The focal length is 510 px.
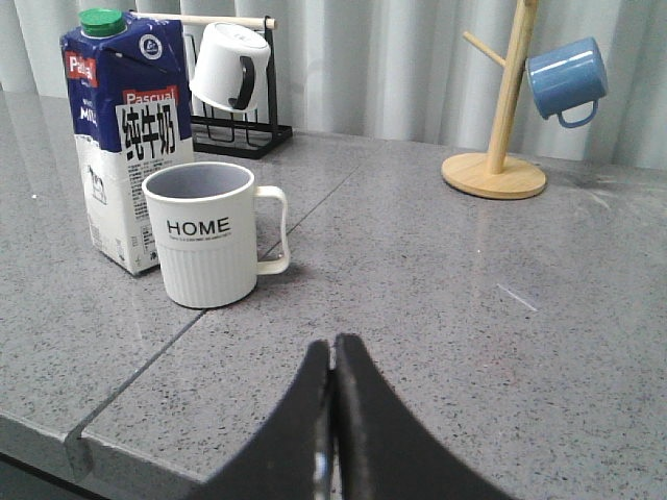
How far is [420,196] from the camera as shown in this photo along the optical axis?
614 millimetres

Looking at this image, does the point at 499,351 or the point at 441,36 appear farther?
the point at 441,36

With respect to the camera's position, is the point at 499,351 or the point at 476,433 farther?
the point at 499,351

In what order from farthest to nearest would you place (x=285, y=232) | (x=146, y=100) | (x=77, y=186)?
1. (x=77, y=186)
2. (x=285, y=232)
3. (x=146, y=100)

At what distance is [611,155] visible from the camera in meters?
0.740

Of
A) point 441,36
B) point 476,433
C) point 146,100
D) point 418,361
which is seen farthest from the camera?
point 441,36

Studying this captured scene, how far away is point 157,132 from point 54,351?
0.179 metres

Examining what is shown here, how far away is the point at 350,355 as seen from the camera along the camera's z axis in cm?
10.3

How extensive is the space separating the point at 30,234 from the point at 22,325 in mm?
161

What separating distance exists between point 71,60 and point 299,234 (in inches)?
9.73

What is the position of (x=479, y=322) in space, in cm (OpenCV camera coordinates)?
(11.5, 6.5, 39.6)

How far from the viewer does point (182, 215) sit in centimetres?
36.2

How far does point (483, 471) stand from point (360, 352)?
0.710ft

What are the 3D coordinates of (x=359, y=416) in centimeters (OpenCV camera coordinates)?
(0.5, 2.8, 8.2)

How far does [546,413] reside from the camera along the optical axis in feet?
1.038

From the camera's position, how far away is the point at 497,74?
2.390ft

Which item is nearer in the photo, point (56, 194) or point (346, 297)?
point (346, 297)

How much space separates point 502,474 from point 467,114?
594 mm

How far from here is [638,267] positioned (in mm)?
471

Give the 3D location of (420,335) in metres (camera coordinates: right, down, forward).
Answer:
(0.067, 0.072, 0.380)

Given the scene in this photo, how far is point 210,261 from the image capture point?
38.4 cm

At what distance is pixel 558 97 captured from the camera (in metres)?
0.559

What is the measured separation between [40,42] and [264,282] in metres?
0.879
